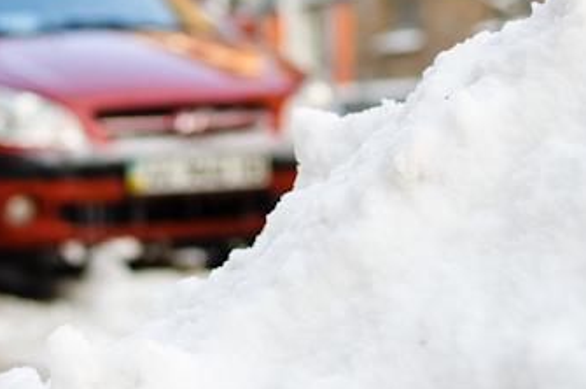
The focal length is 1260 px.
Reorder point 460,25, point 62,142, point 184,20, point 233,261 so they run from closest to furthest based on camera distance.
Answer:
point 233,261 < point 62,142 < point 184,20 < point 460,25

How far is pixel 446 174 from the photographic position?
5.19ft

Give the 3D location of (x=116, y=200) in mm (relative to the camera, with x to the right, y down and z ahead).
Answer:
(-698, 24, 4948)

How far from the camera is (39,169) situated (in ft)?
15.9

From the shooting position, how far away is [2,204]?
192 inches

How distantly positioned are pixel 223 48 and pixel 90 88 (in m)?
0.94

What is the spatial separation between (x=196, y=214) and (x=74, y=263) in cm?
78

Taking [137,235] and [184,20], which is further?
[184,20]

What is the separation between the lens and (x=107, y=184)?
4918 mm

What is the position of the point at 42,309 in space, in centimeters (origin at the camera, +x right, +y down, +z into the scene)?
(-101, 46, 504)

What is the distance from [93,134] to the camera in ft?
16.1

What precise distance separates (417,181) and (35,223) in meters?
3.53

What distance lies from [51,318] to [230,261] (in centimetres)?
306

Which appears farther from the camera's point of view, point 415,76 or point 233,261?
point 415,76

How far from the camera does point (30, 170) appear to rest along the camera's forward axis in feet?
15.9

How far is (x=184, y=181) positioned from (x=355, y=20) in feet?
51.3

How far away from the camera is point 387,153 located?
1639 millimetres

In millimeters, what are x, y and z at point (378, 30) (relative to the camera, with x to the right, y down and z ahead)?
(1350, -2579, 19850)

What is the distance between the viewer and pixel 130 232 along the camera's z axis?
498 centimetres

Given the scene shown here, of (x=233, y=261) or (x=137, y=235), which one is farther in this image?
(x=137, y=235)

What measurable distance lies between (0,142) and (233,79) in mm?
1039

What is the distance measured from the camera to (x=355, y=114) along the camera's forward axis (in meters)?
2.00

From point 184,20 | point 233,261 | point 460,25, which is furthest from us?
point 460,25
